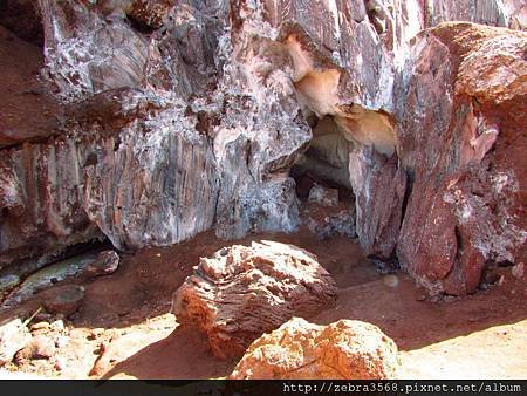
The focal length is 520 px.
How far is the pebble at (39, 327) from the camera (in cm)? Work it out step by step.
Edges: (30, 327), (49, 325)
Real size ≈ 26.6 cm
Apparent size = √((49 − 30)² + (327 − 325)²) = 19 px
Distance from the camera = focal length × real size / apparent size = 520 × 26.6 / 19 = 728.0 cm
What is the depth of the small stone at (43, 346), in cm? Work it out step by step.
Edges: (31, 344), (55, 344)
Real size ≈ 30.1 cm
Apparent size = 55 − 31 = 24 px
Distance from the camera = focal length × real size / apparent size = 520 × 30.1 / 24 = 652.2 cm
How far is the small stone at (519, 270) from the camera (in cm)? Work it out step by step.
Edges: (519, 262), (519, 278)
Real size ≈ 17.0 cm
Apparent size = 278 − 262 = 16 px
Distance from the camera = focal length × real size / apparent size = 520 × 17.0 / 16 = 552.5 cm
